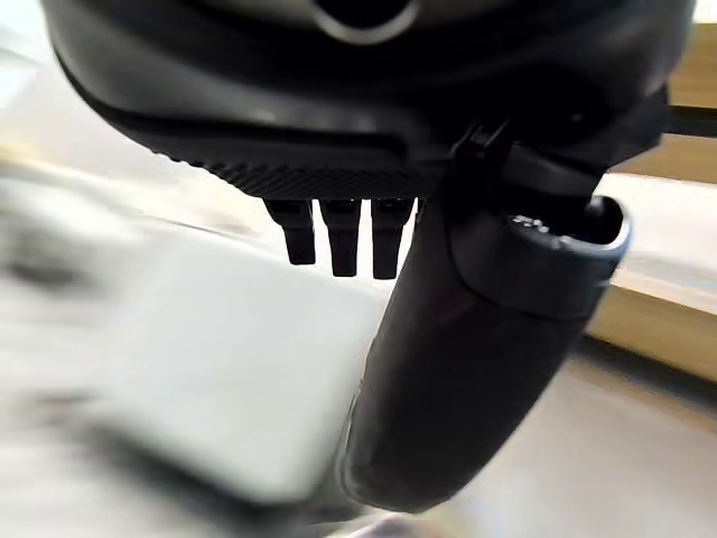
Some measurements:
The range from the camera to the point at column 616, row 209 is 0.057 metres.
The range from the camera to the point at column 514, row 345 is 0.061 metres.
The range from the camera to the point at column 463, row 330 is 0.063 metres.
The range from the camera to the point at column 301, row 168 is 0.064 metres.
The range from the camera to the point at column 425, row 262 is 0.065 metres.
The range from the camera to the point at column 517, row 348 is 0.061 metres.
